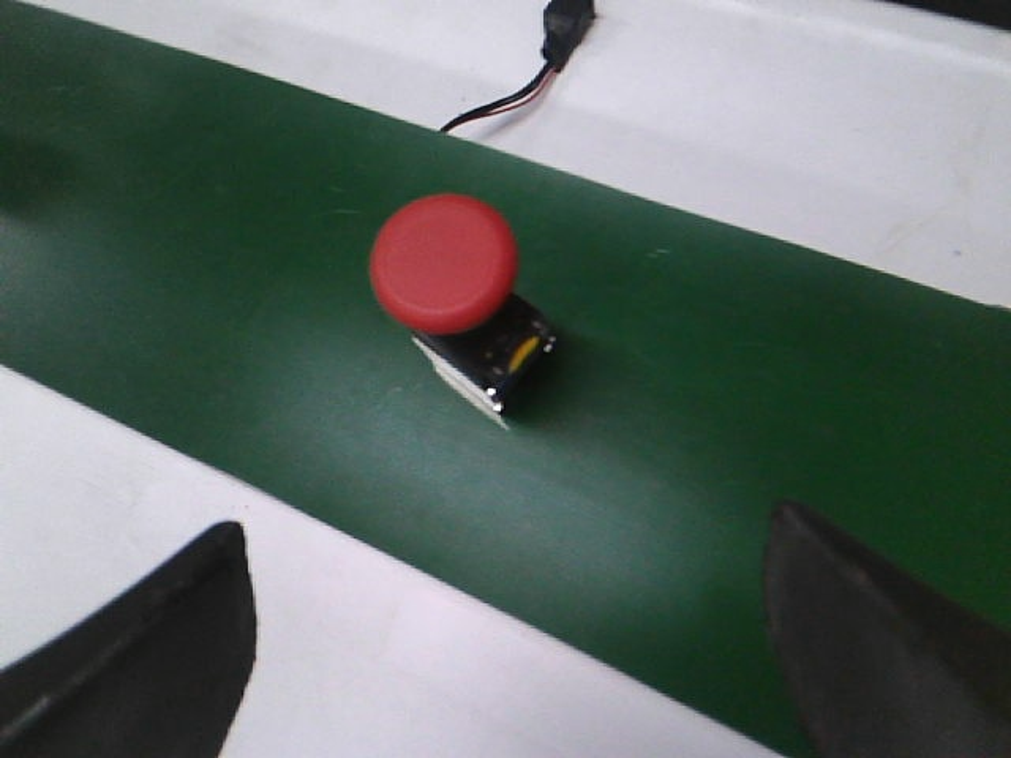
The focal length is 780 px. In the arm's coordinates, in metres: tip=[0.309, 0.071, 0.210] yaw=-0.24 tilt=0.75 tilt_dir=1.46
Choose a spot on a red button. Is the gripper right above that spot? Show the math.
Red button: at (444, 264)
Spot straight below the gripper: (567, 624)
Gap right in the image ≈ -0.019 m
Gap up in the image ≈ 0.072 m
Image right, in the arm's axes = (cos(yaw), sin(yaw)) = (cos(-0.24), sin(-0.24)) = (0.971, -0.238)
Image up, in the arm's axes = (-sin(yaw), cos(yaw)) = (0.238, 0.971)
Move = gap right · image right + gap up · image up = -0.019 · (0.971, -0.238) + 0.072 · (0.238, 0.971) = (-0.001, 0.074) m
Target = tip + move = (0.309, 0.071) + (-0.001, 0.074) = (0.308, 0.145) m
Distance to move = √((-0.001)² + 0.074²) = 0.074 m
Lined up (within 0.02 m)? 0.074 ≥ 0.02, so no
